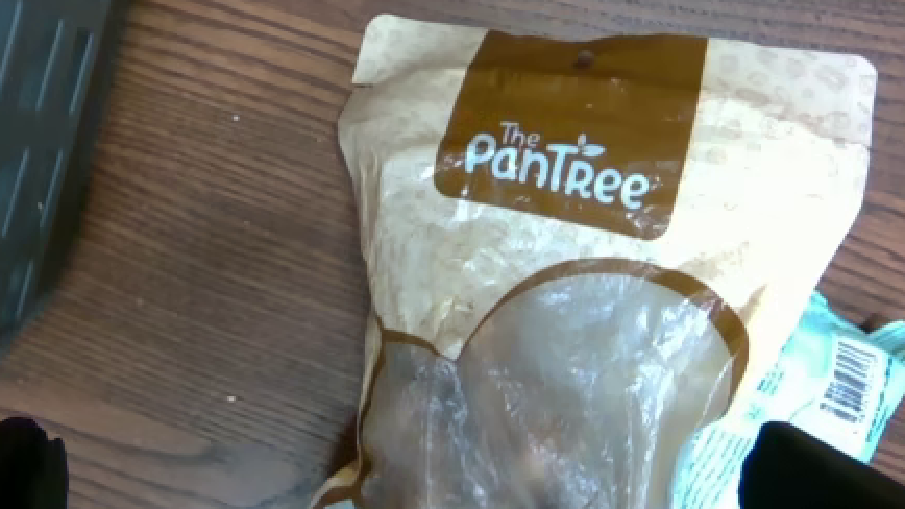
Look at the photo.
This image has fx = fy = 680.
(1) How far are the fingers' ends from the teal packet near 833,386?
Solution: About 18.9 cm
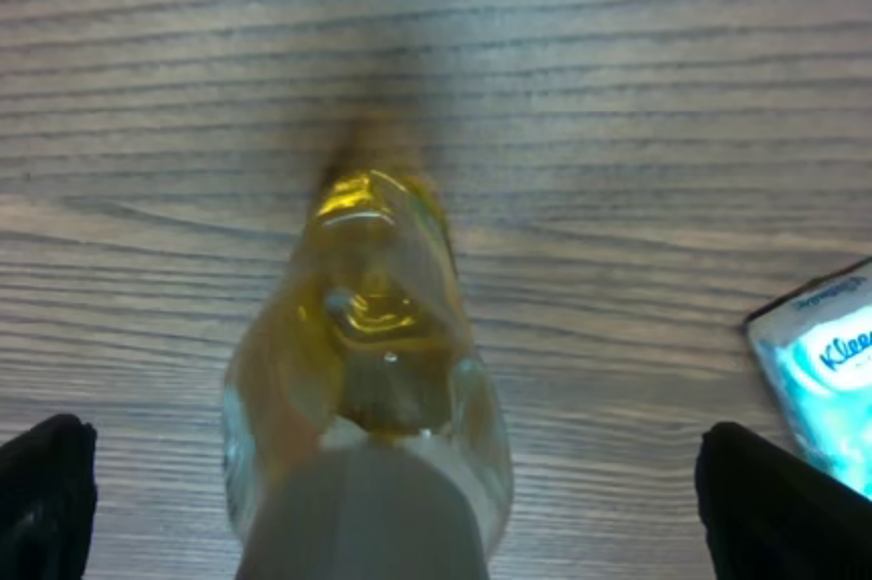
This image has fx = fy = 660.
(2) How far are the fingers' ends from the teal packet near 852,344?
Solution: About 17.6 cm
